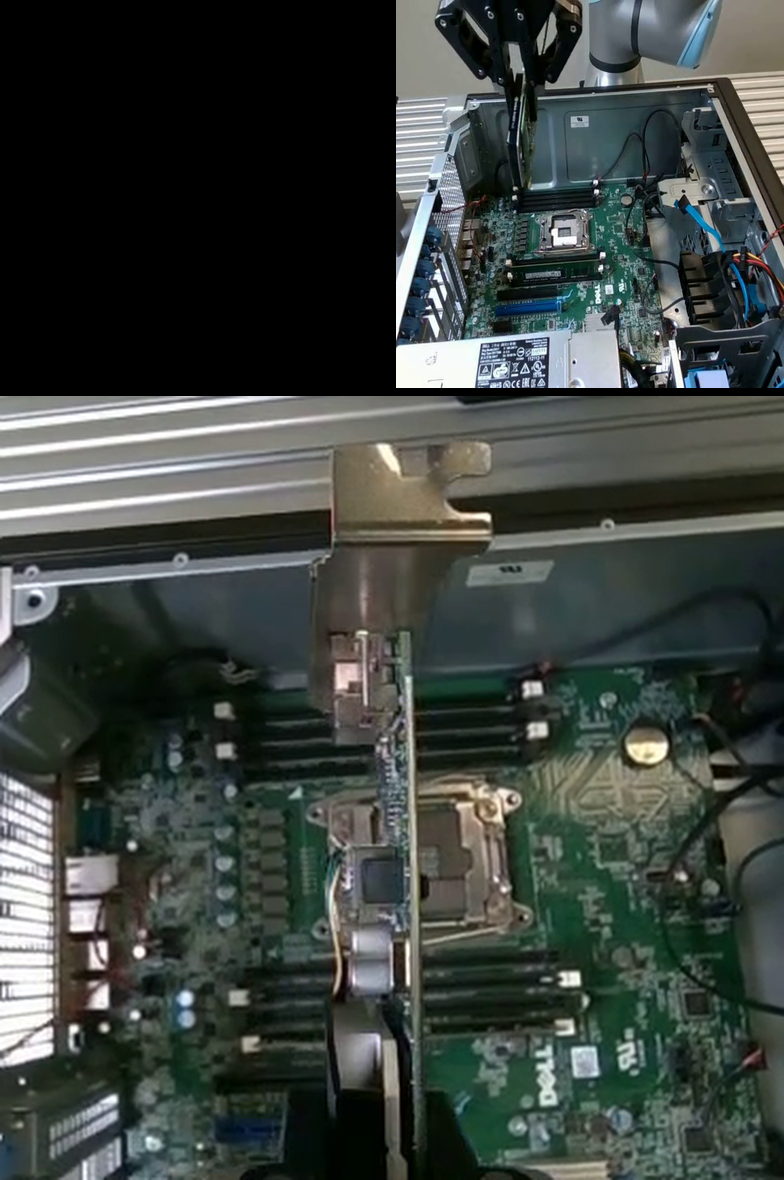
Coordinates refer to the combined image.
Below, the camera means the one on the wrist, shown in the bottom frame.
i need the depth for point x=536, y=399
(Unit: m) 0.481
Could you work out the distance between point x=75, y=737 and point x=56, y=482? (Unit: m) 0.199
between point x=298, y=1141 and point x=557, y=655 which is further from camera point x=557, y=655
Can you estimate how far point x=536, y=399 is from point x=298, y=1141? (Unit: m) 0.461
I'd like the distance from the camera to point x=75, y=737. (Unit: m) 0.346
